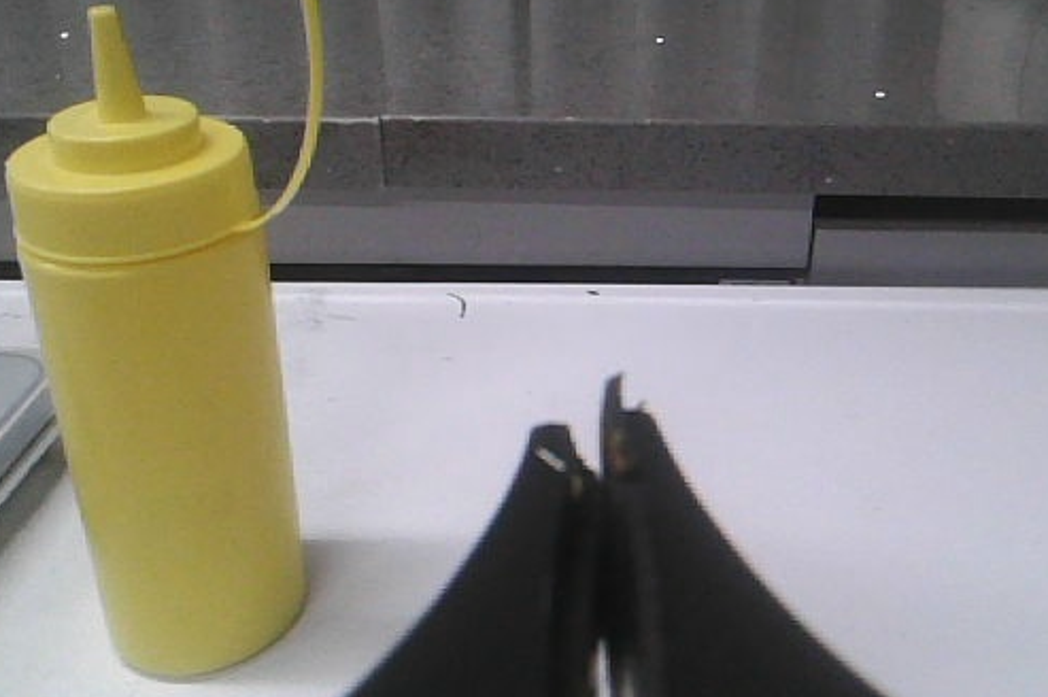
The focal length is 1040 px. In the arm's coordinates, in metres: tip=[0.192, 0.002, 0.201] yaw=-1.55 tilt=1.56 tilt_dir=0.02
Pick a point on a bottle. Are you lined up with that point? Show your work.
Bottle: pixel (160, 389)
Where the gripper would land, going straight down: below the picture
Gap right in the picture ≈ -0.119 m
Gap up in the picture ≈ 0.150 m
Picture right, in the arm's axes = (cos(yaw), sin(yaw)) = (cos(-1.55), sin(-1.55)) = (0.021, -1.000)
Picture up, in the arm's axes = (-sin(yaw), cos(yaw)) = (1.000, 0.021)
Move = gap right × picture right + gap up × picture up = -0.119 × (0.021, -1.000) + 0.150 × (1.000, 0.021) = (0.148, 0.122) m
Target = tip + move = (0.192, 0.002) + (0.148, 0.122) = (0.340, 0.124) m
Distance to move = √(0.148² + 0.122²) = 0.192 m
Lined up (within 0.02 m)? 0.192 ≥ 0.02, so no
